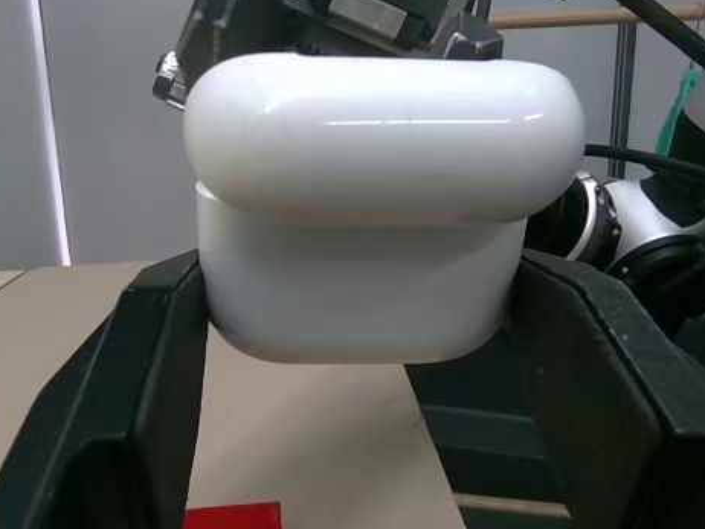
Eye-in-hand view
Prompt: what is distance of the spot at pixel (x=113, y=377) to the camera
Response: 6.4 centimetres.

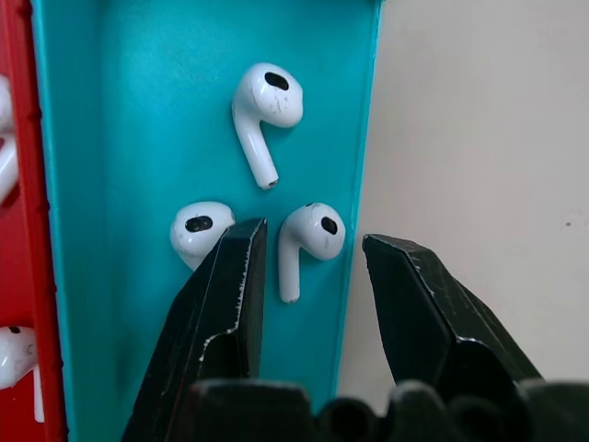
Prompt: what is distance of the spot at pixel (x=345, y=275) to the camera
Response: 11.5 centimetres.

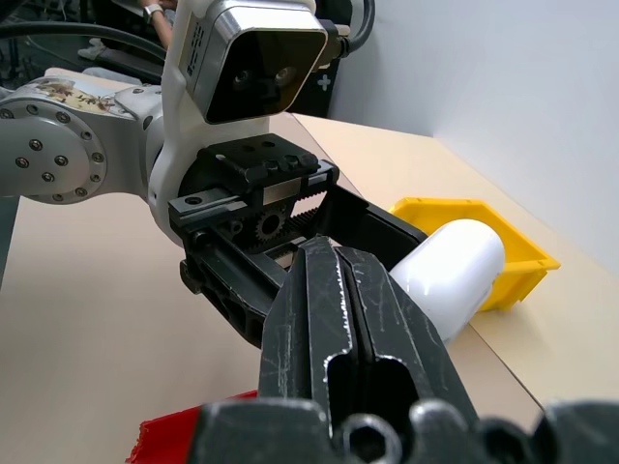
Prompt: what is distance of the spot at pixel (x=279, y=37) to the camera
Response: 11.8 centimetres.

